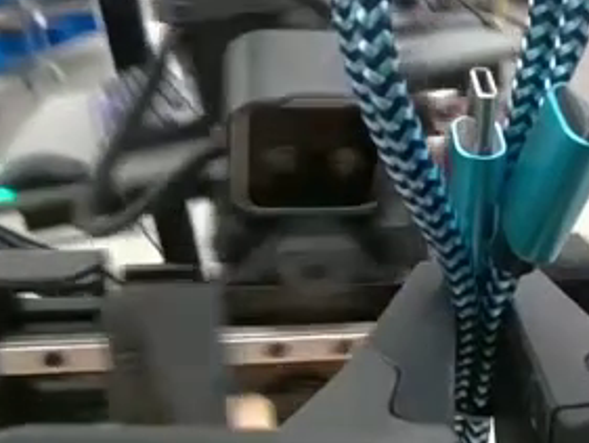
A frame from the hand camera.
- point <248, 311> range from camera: 202 millimetres
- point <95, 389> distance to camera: 204 millimetres
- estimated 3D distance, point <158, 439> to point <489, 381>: 54 millimetres
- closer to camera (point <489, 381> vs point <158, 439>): Point <158, 439>
